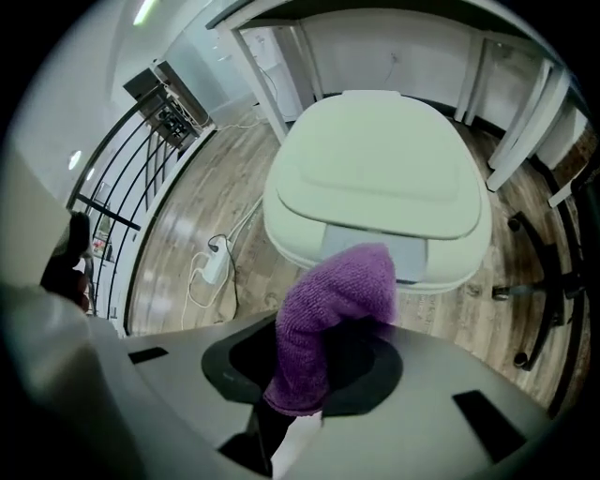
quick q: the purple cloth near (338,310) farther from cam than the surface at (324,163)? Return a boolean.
False

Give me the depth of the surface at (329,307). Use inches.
2.9 inches

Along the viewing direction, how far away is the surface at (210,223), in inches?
30.2 inches

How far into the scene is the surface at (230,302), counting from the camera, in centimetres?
54.6 centimetres

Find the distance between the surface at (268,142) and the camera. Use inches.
35.8 inches

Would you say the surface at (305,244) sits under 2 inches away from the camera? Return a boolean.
False

